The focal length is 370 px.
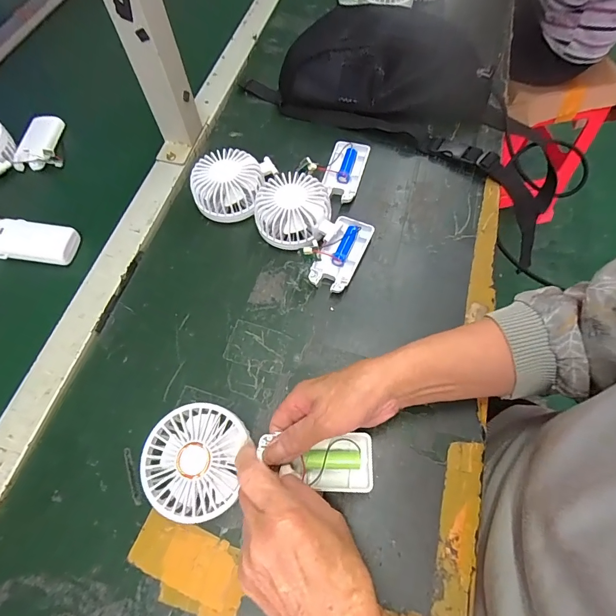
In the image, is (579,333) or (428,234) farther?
(428,234)

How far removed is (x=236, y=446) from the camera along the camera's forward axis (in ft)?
0.983

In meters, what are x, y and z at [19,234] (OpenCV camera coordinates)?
(-0.328, -0.083, 0.424)

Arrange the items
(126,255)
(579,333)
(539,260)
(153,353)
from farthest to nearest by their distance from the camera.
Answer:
(539,260) > (126,255) > (153,353) > (579,333)

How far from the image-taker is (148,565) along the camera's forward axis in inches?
11.98

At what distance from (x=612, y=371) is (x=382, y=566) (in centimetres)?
23.6

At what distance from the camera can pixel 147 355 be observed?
0.385 metres

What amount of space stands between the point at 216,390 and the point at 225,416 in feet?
0.203

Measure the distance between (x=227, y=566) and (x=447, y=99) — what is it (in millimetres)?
580

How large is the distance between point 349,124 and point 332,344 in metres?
0.318

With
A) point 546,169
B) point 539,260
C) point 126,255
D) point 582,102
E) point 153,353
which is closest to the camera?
point 153,353

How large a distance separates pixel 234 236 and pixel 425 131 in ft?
0.962

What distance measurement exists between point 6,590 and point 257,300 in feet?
1.048

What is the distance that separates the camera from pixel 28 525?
31.8 cm

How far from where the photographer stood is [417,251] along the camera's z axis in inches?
16.78

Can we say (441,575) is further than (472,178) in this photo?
No

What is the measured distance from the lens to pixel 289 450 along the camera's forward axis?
0.296m

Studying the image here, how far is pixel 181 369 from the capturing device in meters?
0.379

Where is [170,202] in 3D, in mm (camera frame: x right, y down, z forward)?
(-173, -133, 471)

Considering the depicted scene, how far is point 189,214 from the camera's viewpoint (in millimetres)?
463

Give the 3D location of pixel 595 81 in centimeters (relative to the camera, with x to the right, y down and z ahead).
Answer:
(66.1, -52.1, 85.9)

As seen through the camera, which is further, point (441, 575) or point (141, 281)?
point (141, 281)

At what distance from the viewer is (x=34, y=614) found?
0.292 metres
